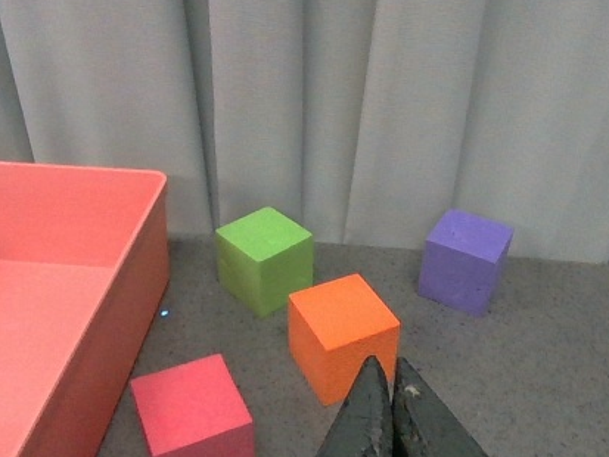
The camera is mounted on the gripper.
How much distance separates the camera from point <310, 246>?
50.8 centimeters.
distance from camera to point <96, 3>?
49.4 centimeters.
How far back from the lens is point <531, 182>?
54.2 centimeters.
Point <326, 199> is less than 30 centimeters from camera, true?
Nope.
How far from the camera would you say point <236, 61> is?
49.1 centimeters.
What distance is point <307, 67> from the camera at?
52.0 centimeters.
